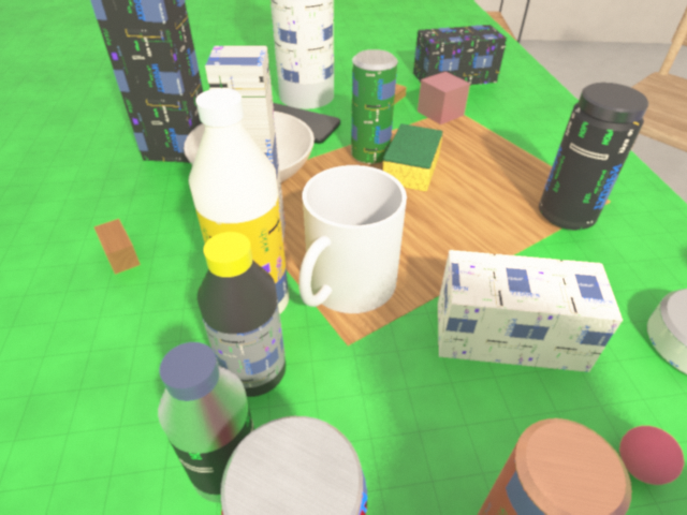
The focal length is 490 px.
1. For this image, determine the depth of the box seen at [461, 53].
a. 164.9 cm
b. 78.3 cm
c. 239.2 cm
d. 113.7 cm
b
2. How far is the spot at pixel [248, 283] from me, looking through this camera?
a. 50.3 cm
b. 33.3 cm
c. 115.4 cm
d. 76.2 cm
b
3. Give me the range from the camera to the spot at pixel [376, 50].
a. 108.9 cm
b. 58.5 cm
b
